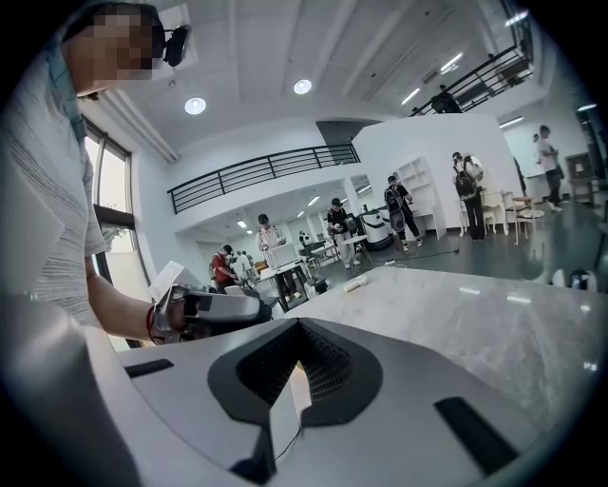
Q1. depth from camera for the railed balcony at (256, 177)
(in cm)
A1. Approximately 379.9 centimetres

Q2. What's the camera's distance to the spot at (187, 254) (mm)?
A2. Approximately 3526 millimetres

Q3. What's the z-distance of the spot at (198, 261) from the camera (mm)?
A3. Approximately 3935 millimetres

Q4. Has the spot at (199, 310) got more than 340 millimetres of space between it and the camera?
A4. Nope

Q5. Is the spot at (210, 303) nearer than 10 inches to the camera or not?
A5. Yep

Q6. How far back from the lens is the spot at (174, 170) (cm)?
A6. Approximately 314.7 centimetres

